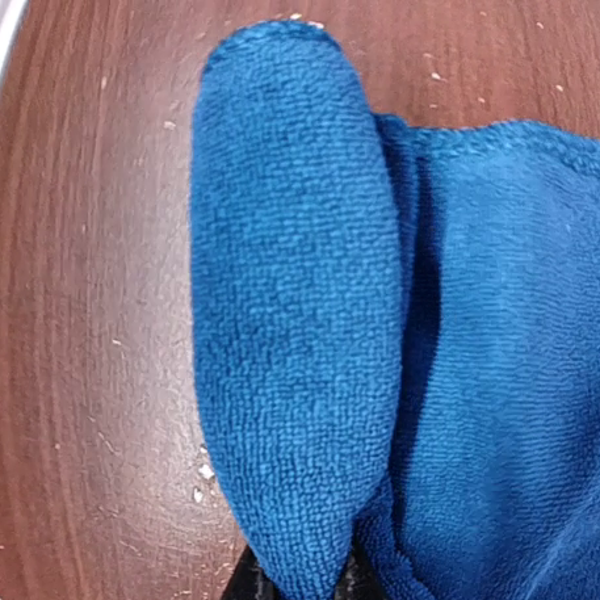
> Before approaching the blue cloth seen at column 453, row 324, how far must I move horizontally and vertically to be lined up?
Right 32 millimeters and up 48 millimeters.
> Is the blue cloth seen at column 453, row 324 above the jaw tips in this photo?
Yes.
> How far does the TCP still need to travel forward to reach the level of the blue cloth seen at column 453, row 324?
20 millimeters.
